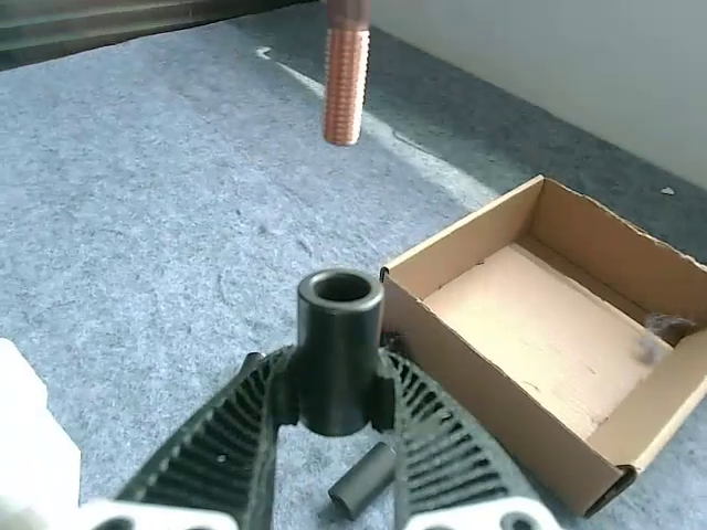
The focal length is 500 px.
> Which object, the spot at (559,349) or the box at (486,387), has more distance to the camera? Answer in a sentence.
I'd go with the spot at (559,349).
> What's the additional depth of the spot at (473,144) compared with the bench at (145,199)? Answer in a sentence.
I'd say 8.3 cm.
> Between the bench at (145,199) and the box at (486,387), how far is it? Tell me briefly.
approx 29.1 cm
